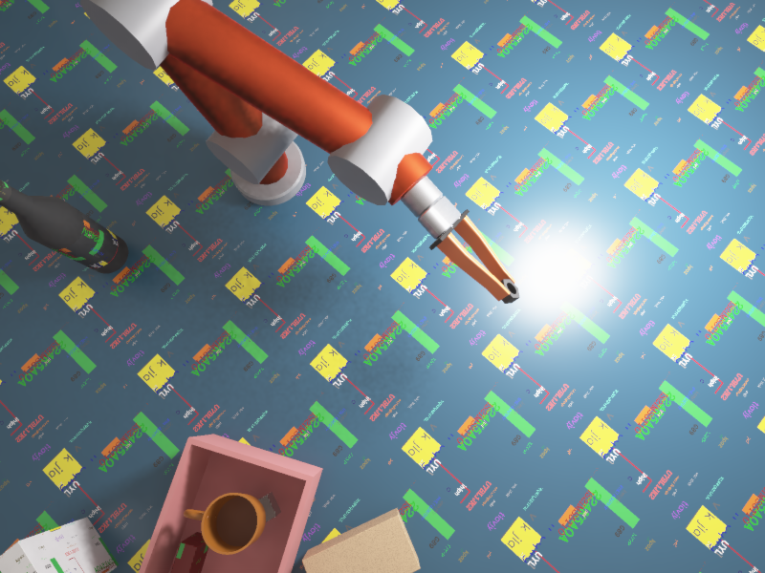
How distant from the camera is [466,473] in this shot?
2.924ft

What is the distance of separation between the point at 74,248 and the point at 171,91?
41.2 cm

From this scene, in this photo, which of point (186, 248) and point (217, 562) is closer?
point (217, 562)

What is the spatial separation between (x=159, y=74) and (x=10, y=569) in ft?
2.962

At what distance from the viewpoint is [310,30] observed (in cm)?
110.2

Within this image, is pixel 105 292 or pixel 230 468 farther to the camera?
pixel 105 292

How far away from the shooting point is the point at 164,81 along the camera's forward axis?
1075 mm

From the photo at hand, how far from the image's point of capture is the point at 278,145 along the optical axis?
87.6cm

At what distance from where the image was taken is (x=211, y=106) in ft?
2.544

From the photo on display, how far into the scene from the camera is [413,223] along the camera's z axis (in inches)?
39.30

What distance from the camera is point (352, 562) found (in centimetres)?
80.0

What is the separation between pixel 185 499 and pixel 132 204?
1.827ft

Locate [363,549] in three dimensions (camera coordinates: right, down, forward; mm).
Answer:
(-29, 406, 804)

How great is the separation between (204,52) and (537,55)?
0.715 metres

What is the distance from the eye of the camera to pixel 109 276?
0.978m

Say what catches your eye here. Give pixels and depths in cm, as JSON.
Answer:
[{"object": "box", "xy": [366, 549], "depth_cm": 80.4}, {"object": "bottle", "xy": [65, 229], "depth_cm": 80.2}]

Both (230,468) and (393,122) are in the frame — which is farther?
(230,468)

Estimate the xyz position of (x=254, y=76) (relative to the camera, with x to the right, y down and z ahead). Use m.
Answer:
(-0.166, -0.273, 0.678)
